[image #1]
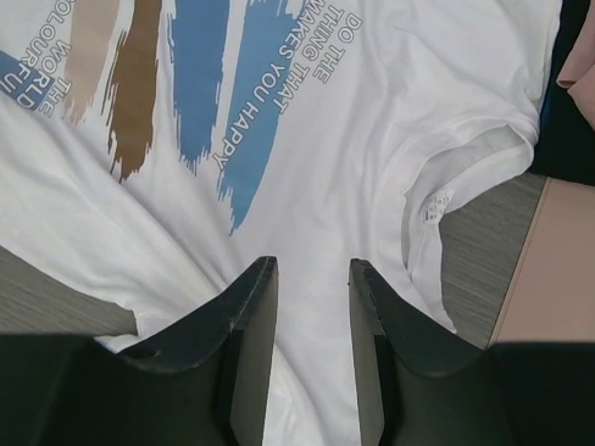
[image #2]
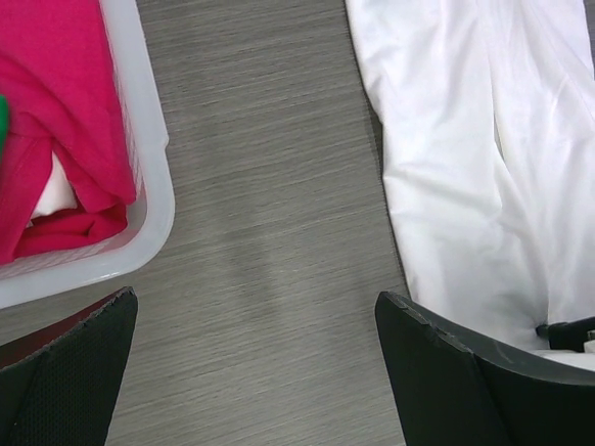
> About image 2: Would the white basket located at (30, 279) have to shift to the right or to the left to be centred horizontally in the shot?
Right
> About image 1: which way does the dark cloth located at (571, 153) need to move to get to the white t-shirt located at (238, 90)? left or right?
Left
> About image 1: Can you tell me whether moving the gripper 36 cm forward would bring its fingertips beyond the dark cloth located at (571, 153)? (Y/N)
Y
